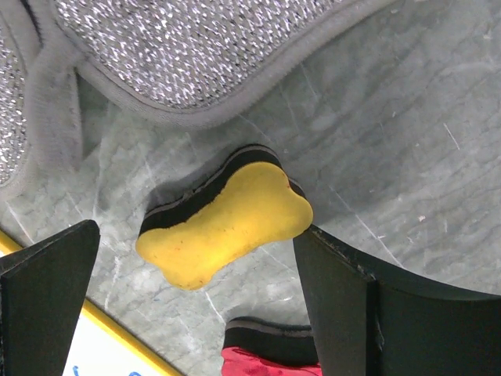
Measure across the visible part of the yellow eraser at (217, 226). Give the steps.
Real size ≈ 6.5 cm
Edge pixels: (159, 267), (289, 177)
Size in pixels = √((289 - 159)² + (267 - 177)²) = 158 px
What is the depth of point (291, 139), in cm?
13.4
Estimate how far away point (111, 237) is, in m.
0.168
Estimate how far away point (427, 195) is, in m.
0.140
